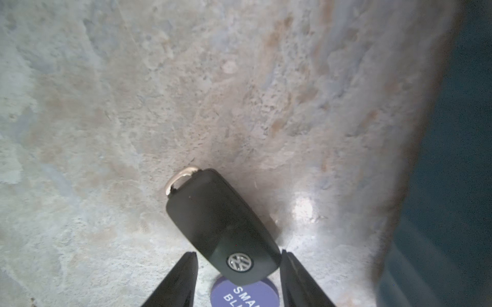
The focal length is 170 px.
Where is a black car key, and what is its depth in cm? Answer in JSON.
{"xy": [207, 209], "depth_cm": 8.0}
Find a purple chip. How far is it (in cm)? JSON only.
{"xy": [258, 294], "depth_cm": 11.2}
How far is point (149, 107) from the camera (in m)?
0.079
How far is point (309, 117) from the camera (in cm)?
7.6
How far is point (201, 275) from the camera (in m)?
0.115
